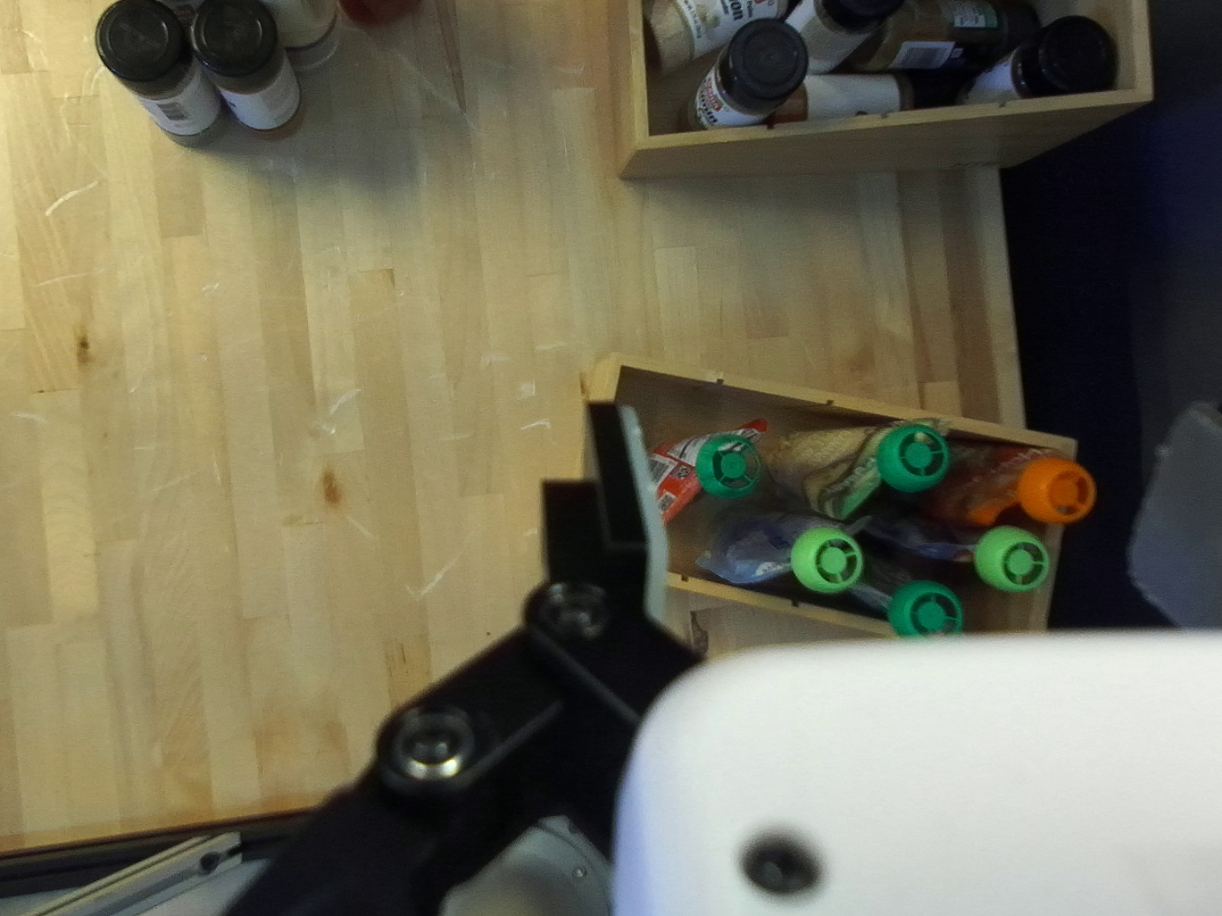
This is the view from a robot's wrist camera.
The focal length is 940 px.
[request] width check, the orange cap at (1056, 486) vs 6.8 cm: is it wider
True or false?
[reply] false
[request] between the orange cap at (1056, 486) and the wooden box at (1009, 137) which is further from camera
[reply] the wooden box
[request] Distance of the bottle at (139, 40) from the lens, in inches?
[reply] 18.8 in
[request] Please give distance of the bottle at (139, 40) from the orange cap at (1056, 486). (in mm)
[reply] 505 mm
